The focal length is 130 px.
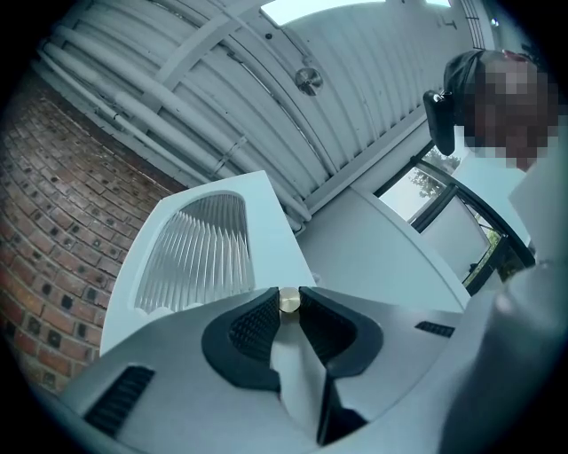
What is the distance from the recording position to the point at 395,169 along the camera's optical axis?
1.37 m

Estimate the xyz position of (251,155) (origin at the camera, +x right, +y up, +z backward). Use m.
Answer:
(-0.320, 0.669, -1.211)

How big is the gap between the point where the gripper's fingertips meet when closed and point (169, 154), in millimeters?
1090

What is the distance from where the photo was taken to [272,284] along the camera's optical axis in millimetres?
129

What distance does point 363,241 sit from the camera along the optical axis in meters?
1.13

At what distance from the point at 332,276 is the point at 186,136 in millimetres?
1593

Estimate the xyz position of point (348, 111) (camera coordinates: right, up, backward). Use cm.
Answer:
(67.2, 118.4, -108.1)

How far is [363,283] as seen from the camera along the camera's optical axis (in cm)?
96.9

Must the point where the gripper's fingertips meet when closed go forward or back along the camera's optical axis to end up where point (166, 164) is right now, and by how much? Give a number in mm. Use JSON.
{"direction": "forward", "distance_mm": 613}

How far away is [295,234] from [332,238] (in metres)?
0.40

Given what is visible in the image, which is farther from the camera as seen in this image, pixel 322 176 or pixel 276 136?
pixel 322 176

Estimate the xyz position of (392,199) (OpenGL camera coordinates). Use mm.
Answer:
(1366, 301, -1408)

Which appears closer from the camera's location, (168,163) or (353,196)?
(168,163)

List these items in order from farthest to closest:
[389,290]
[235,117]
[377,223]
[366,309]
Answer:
[377,223]
[235,117]
[389,290]
[366,309]

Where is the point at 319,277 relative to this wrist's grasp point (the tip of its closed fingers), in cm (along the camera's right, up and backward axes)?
(24.0, -33.5, -79.2)

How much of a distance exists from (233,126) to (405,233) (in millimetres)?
1741

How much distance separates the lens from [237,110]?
2.948ft

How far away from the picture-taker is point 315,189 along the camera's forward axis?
5.528ft

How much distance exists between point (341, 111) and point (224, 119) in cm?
113.3

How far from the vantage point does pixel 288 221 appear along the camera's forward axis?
1326 mm

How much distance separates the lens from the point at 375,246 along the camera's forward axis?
3.402 feet

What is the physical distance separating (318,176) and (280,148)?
0.59m

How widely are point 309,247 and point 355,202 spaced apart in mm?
720

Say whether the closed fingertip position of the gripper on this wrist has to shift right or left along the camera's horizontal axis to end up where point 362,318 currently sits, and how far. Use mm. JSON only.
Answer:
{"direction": "right", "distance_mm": 33}

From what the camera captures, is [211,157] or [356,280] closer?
[211,157]

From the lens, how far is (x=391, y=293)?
0.79m

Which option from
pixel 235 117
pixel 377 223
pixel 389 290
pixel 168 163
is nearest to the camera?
pixel 168 163
